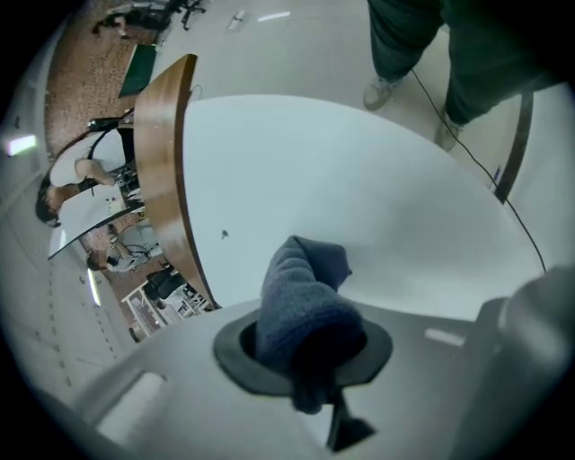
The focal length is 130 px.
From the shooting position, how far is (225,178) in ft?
0.482

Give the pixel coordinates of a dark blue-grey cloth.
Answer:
(305, 292)

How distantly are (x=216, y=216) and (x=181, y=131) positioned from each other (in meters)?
0.220

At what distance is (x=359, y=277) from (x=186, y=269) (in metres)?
0.703

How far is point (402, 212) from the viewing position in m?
0.086

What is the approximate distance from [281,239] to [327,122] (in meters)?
0.118

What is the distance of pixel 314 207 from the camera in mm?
116

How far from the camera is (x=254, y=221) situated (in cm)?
15.5

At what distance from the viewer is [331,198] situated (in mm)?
107

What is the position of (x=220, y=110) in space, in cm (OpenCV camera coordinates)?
(-7.9, -12.8, 11.2)

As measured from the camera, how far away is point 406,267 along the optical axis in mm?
100

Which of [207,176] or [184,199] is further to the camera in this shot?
[184,199]

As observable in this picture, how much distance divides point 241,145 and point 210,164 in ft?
0.199

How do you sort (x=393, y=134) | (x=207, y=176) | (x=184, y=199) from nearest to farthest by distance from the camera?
1. (x=393, y=134)
2. (x=207, y=176)
3. (x=184, y=199)

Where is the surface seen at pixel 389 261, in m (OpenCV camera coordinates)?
(0.089, 0.032, 0.106)

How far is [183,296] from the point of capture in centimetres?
179.6

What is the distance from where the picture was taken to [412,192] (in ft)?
0.252

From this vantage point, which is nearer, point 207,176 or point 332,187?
point 332,187
